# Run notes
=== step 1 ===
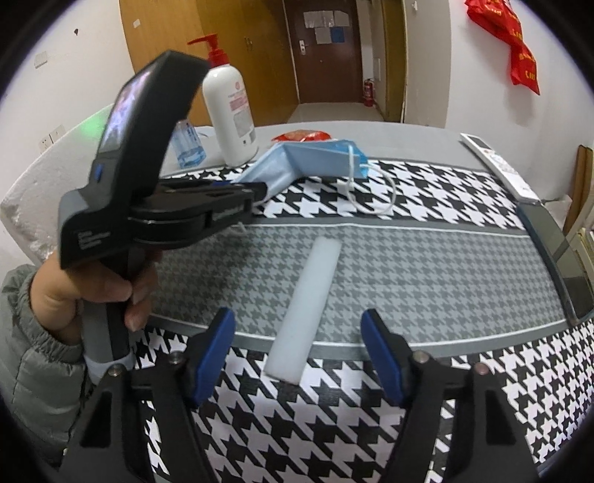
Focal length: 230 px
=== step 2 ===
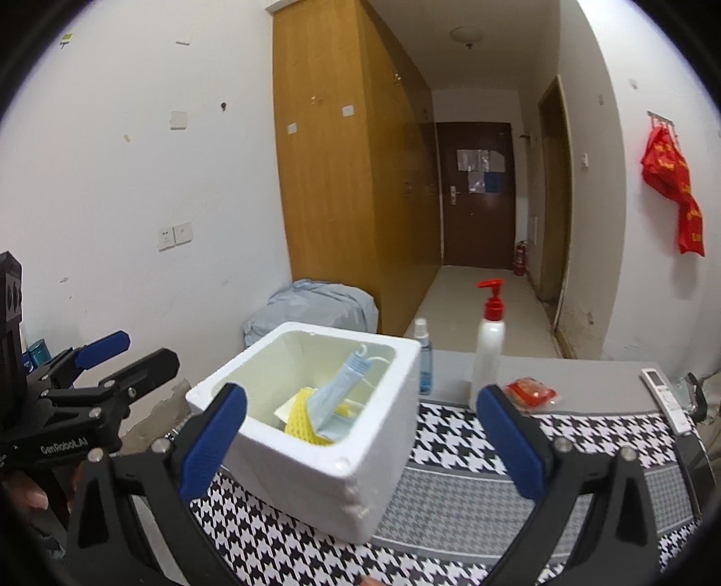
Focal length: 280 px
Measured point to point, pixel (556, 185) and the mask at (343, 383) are two thousand seven hundred seventy millimetres apart.
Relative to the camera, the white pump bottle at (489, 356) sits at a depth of three hundred thirty-four millimetres.
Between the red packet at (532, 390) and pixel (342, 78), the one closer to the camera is the red packet at (532, 390).
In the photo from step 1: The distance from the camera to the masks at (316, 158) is two hundred twelve millimetres.
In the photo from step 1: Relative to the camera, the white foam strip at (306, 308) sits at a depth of one hundred forty millimetres.
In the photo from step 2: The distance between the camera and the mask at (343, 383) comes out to two hundred fifty-six millimetres.
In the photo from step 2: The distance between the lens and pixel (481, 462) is two hundred ninety-one millimetres.
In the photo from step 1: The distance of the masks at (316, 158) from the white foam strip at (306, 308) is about one hundred forty-eight millimetres.
